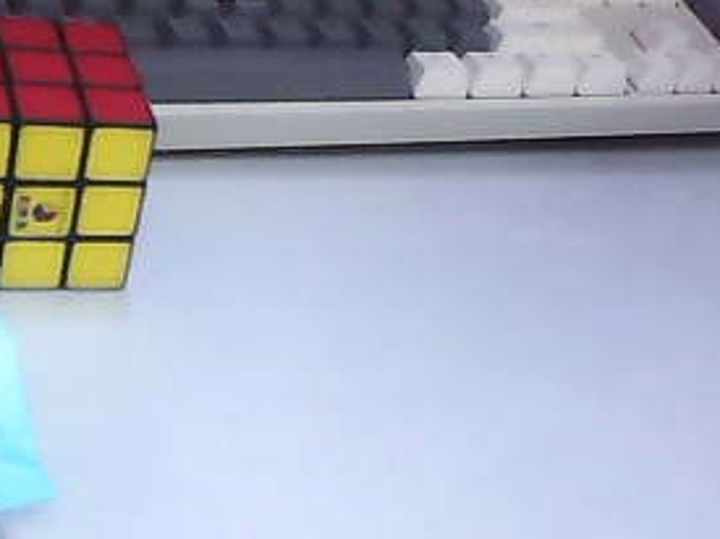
**Question:** Please give distance of pixel column 260, row 252 from pixel column 3, row 487. [cm] Number only.
**Answer:** 14.5

**Question:** please estimate depth for pixel column 218, row 367
[cm] Number only.
**Answer:** 32.6

**Question:** Give me the depth of pixel column 540, row 328. [cm] Number only.
**Answer:** 38.2

**Question:** Which is farther from the spot the photo was taken from, pixel column 260, row 252 or pixel column 608, row 208?
**Answer:** pixel column 608, row 208

**Question:** Give the range difference of pixel column 150, row 27 relative to pixel column 3, row 487. [cm] Number only.
**Answer:** 14.5

**Question:** Under 90 centimetres from the camera, pixel column 255, row 278? Write 1 for yes and 0 for no.
**Answer:** 1

